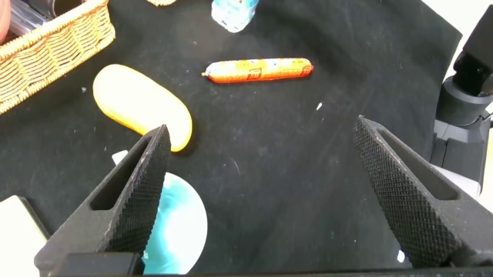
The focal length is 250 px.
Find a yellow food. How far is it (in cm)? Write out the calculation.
Position in the image: (135, 102)
Edges: (95, 79), (191, 130)
Size in the image = √((191 - 95)² + (130 - 79)²) = 109 px
Physical size ≈ 11.1 cm
Depth = focal length · physical size / size in the image = 250 · 11.1 / 109 = 25.5 cm
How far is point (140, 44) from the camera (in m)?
0.327
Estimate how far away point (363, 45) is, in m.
0.466
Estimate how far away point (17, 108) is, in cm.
25.3
